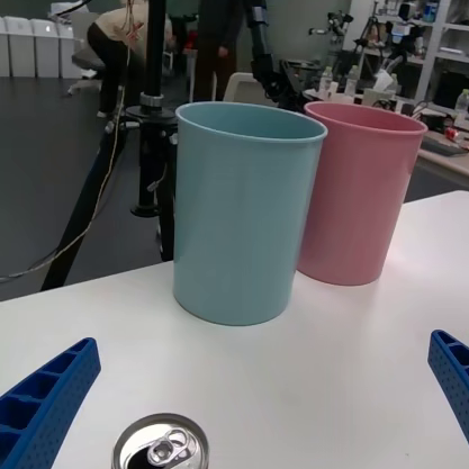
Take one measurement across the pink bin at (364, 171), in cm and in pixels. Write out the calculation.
Physical size ~ 26.4 cm
Edge pixels: (350, 284), (367, 107)
Apparent size = sqrt((367 - 350)**2 + (284 - 107)**2) = 178 px
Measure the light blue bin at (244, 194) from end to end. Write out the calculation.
Physical size ~ 26.7 cm
Edge pixels: (248, 324), (252, 105)
Apparent size = sqrt((252 - 248)**2 + (324 - 105)**2) = 219 px
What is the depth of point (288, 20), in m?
7.24
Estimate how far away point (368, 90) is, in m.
2.49
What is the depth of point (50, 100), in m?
4.95
